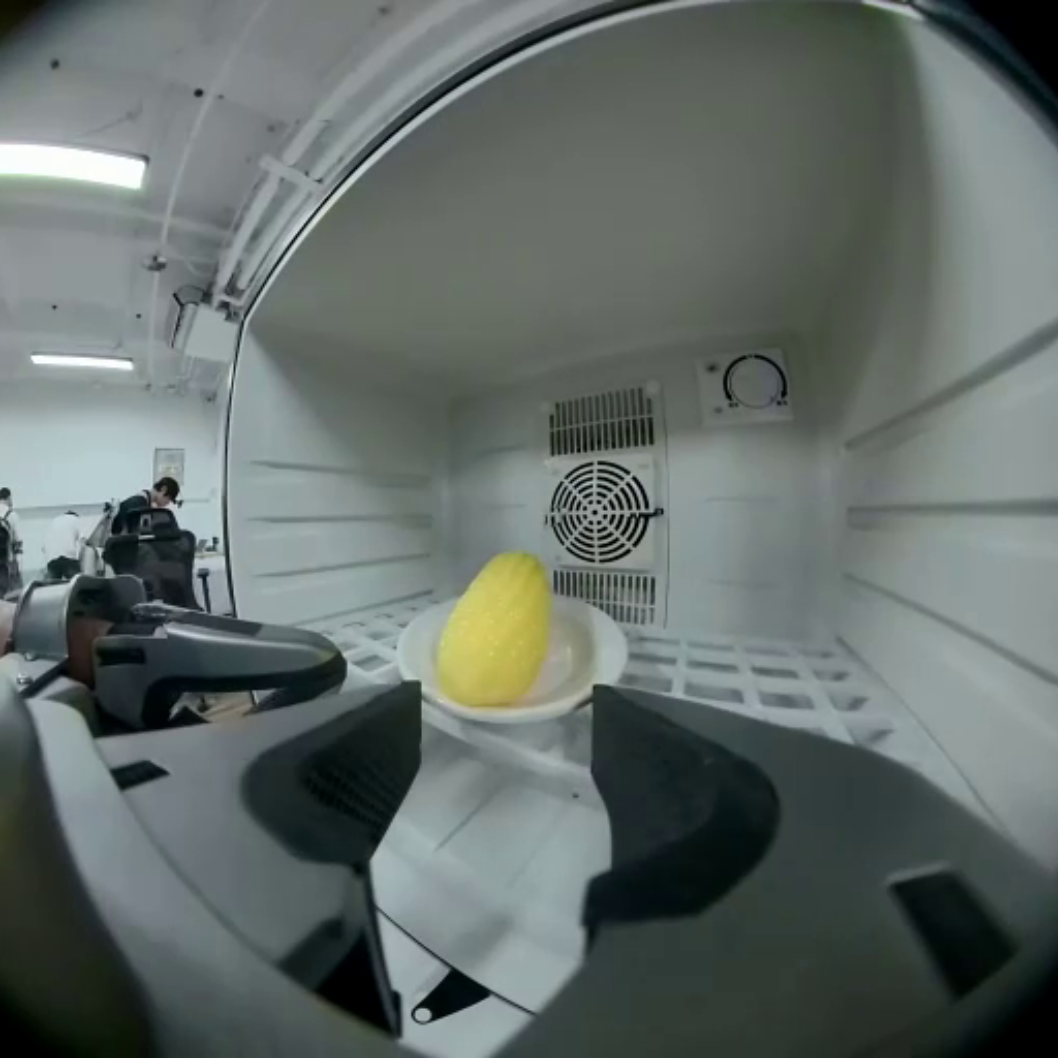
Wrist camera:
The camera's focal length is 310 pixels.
the round fan grille at pixel (604, 513)_width: 8 centimeters
